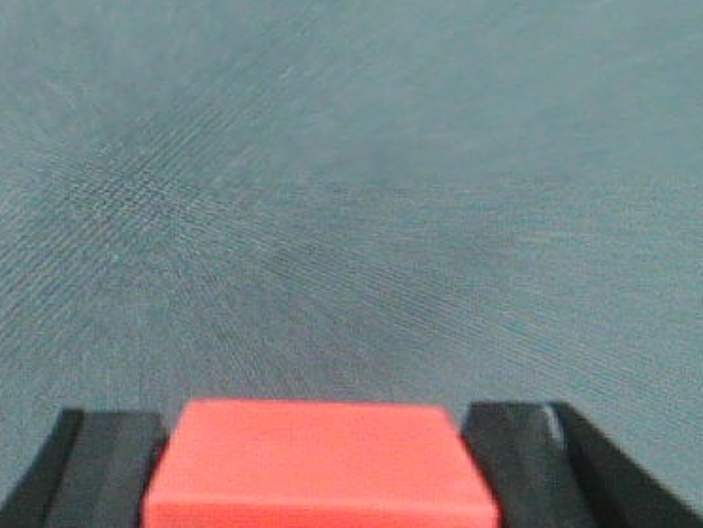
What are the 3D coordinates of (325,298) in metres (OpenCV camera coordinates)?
(-0.007, 0.009, 0.245)

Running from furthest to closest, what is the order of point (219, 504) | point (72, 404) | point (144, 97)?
point (144, 97), point (72, 404), point (219, 504)

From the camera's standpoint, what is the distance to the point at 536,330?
0.248 meters

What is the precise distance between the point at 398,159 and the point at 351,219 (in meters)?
0.023

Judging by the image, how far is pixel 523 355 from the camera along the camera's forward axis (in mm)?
246

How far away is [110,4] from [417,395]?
140mm

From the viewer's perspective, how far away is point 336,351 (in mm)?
241

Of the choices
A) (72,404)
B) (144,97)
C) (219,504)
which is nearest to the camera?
(219,504)

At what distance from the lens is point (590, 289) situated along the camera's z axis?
253 millimetres

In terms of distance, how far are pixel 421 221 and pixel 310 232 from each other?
0.100 ft

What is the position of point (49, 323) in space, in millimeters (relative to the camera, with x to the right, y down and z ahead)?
(-76, 15, 235)

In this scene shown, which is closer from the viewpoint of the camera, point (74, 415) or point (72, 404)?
point (74, 415)

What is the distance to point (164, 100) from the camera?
0.841 ft

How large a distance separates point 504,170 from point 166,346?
0.340 ft

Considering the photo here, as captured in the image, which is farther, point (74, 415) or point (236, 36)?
point (236, 36)

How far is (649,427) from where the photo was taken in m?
0.244

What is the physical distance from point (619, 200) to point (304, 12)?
104 mm

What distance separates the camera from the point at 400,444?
0.104 metres

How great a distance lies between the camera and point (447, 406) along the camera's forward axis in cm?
23.9

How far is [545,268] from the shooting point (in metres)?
0.253

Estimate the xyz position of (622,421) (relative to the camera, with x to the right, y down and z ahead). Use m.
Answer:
(0.068, 0.040, 0.243)

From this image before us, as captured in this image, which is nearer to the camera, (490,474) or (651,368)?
(490,474)
